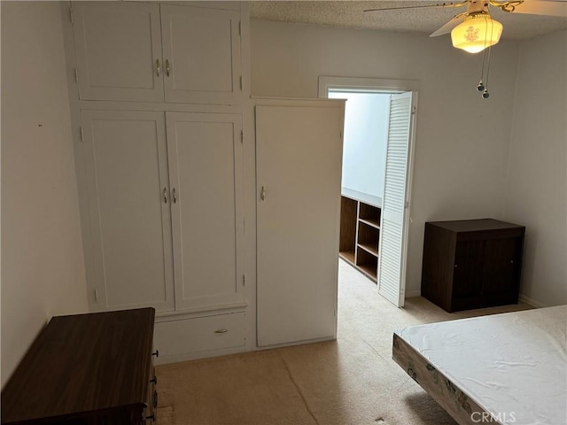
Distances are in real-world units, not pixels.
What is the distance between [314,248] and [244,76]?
4.25 feet

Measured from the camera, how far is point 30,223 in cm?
151

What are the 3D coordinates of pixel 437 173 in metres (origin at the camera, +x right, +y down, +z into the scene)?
(1.48, -0.37, 3.78)

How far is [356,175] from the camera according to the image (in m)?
5.27

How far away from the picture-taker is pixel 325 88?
10.9 feet

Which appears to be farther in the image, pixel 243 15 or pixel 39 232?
pixel 243 15

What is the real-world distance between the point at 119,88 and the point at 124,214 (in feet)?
2.49

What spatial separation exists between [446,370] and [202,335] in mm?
1585

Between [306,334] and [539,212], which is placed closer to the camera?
[306,334]

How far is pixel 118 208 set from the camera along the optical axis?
2.43 meters

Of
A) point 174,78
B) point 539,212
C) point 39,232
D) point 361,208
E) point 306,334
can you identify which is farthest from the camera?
point 361,208

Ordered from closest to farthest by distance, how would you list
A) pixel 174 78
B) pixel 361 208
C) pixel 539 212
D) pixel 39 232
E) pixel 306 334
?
pixel 39 232 → pixel 174 78 → pixel 306 334 → pixel 539 212 → pixel 361 208

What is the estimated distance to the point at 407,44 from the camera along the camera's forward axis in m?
3.48

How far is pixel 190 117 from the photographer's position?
96.9 inches

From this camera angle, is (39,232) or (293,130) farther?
(293,130)

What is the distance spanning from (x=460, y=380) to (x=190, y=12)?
2.53 m

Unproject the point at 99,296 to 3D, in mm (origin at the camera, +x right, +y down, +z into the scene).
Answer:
(-1171, 533, 2498)

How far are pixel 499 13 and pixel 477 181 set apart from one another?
1.59 metres

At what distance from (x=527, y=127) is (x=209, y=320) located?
11.1 ft

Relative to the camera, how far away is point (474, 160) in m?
3.85

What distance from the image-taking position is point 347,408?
228cm

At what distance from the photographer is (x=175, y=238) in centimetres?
257

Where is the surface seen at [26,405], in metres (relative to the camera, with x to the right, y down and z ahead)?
(-0.77, 0.58, 1.18)
